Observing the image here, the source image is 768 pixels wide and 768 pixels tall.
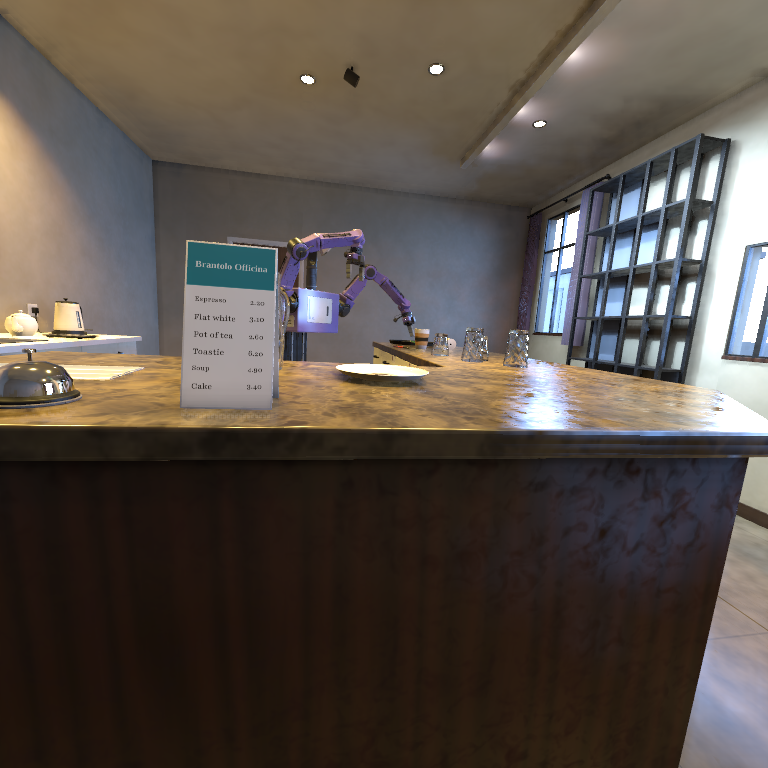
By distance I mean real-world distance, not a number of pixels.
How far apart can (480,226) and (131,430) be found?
5.15 metres

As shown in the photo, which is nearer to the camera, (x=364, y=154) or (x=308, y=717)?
(x=308, y=717)

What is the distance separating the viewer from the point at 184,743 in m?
0.43

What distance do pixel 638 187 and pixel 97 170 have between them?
471.9 centimetres

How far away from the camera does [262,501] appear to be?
0.40m

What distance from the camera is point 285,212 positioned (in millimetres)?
4352

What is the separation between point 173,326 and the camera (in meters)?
4.35

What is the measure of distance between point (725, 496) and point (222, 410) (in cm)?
69.6

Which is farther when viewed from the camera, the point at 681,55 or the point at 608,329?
the point at 608,329

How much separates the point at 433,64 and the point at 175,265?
11.362ft

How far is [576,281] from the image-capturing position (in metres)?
3.78

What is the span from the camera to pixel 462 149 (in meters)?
3.40

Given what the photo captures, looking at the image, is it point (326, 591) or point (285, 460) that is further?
point (326, 591)

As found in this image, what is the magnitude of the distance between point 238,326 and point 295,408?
0.12 metres

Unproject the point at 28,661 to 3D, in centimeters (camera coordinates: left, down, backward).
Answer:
(38.2, 29.8, -38.4)

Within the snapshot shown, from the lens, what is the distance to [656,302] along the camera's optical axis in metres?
2.99

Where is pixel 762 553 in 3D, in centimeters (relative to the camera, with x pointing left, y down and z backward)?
(-204.6, 91.6, -193.1)

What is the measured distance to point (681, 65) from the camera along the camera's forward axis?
2.22 meters

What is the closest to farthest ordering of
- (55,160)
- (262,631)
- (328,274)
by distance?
(262,631) → (55,160) → (328,274)

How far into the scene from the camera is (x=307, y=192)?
14.292 ft

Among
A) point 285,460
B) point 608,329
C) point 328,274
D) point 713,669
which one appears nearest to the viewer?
point 285,460

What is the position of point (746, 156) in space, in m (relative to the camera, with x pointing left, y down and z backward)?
(-2.412, -1.514, -2.377)

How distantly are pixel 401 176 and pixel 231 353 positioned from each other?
4.35 metres
